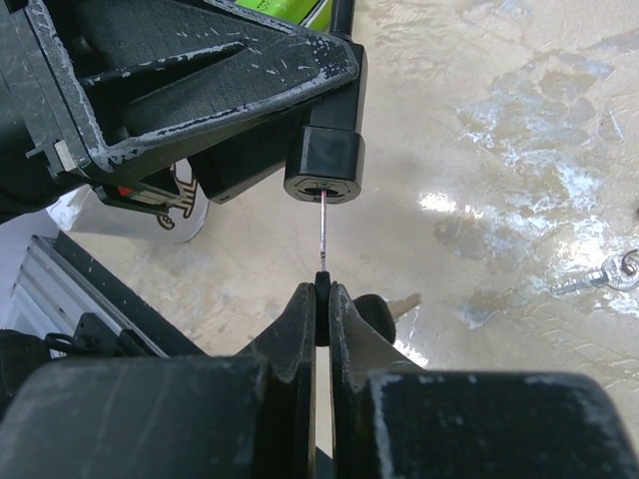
Depth estimate for the surface at x=65, y=239, please. Tell me briefly. About 54.9 centimetres.
Depth estimate for the surface at x=537, y=197, please. Tell me briefly. About 24.3 centimetres.
Depth estimate for the surface at x=290, y=45, please. Tell me briefly. About 12.1 centimetres.
Depth estimate for the surface at x=282, y=68, please. Tell me briefly. About 12.1 centimetres.
Depth estimate for the surface at x=122, y=333, please. Tell me briefly. About 42.9 centimetres.
Depth estimate for the surface at x=566, y=328, please. Tell me briefly. About 22.4 centimetres.
depth from camera for the surface at x=69, y=336
Tell me briefly. 44.3 centimetres.
Next, the distance between the surface at x=282, y=68 and the surface at x=290, y=45. Tell me briefly. 0.8 centimetres
